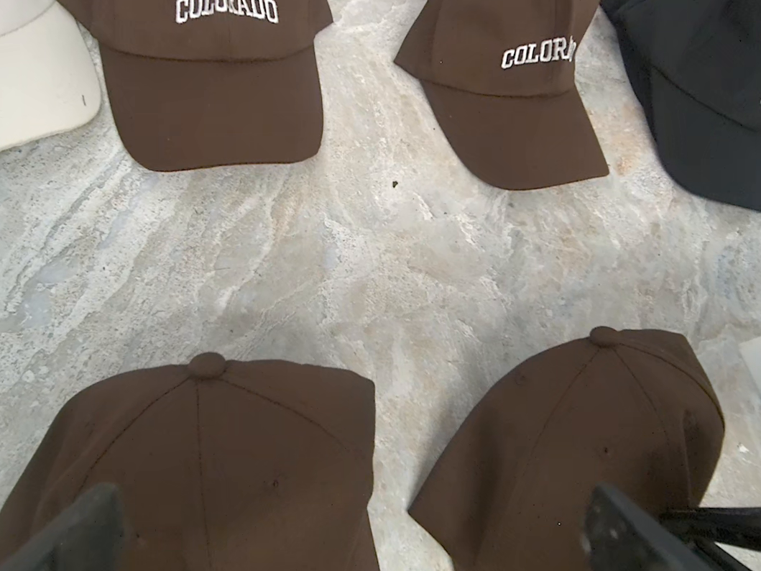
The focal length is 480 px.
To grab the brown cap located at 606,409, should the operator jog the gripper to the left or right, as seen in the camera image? right
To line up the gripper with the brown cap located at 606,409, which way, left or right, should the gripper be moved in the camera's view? right
